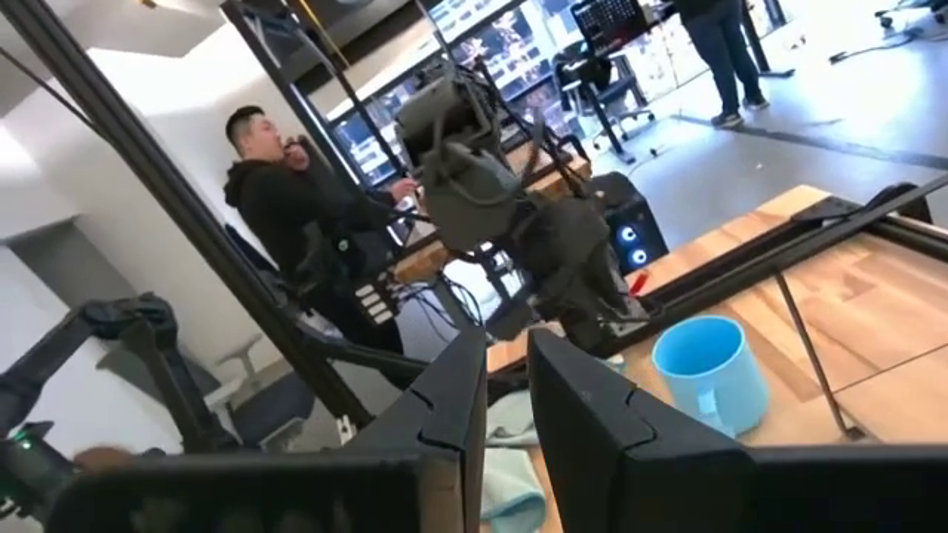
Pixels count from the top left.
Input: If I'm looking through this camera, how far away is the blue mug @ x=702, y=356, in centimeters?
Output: Roughly 48.5 centimeters.
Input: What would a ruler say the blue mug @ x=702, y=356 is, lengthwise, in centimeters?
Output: Roughly 11.3 centimeters at its longest.
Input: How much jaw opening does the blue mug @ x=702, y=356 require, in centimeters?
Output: It measures about 7.9 centimeters.
